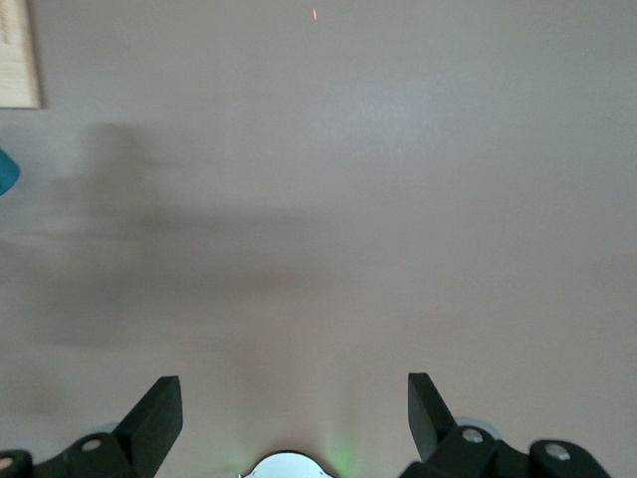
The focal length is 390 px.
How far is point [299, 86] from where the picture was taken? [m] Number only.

0.578

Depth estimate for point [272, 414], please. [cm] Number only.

69.9

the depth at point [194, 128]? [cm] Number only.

59.2

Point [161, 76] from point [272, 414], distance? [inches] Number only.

23.5

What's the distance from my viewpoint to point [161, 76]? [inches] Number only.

22.7

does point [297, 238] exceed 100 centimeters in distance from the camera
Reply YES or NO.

NO

